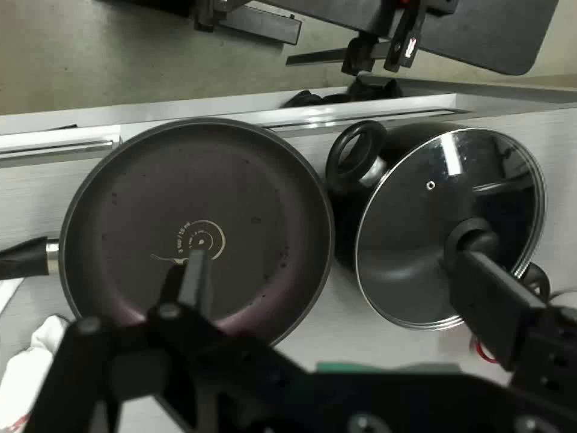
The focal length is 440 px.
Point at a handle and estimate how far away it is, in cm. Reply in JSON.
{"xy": [346, 172], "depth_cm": 48.8}
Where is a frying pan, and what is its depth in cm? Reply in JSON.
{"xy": [207, 185], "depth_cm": 53.6}
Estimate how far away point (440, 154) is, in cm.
47.7
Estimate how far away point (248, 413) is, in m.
0.084
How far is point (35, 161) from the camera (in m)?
0.500
